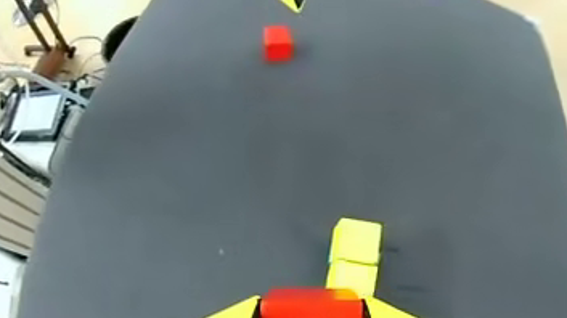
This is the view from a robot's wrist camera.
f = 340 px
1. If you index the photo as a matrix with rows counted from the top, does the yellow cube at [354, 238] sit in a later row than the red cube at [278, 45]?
yes
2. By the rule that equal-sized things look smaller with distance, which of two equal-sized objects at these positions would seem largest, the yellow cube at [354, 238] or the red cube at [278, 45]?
the yellow cube
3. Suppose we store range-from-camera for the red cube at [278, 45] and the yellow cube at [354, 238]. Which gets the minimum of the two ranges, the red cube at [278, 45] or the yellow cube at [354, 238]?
the yellow cube
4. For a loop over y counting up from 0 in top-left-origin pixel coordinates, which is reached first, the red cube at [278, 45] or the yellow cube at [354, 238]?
the red cube
